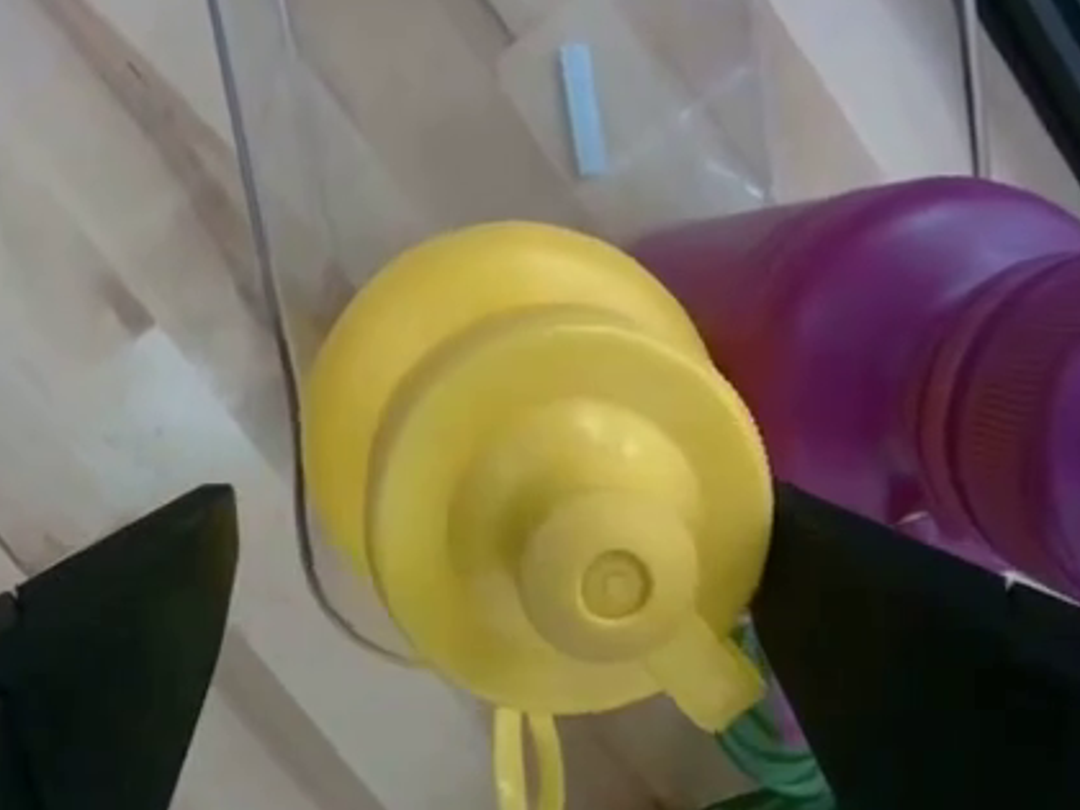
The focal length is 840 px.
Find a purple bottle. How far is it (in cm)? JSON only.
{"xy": [1047, 392], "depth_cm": 10.3}
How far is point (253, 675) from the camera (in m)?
0.288
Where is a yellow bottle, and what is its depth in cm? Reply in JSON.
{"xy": [541, 500], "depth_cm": 8.5}
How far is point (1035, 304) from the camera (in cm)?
11.0
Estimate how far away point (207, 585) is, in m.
0.094
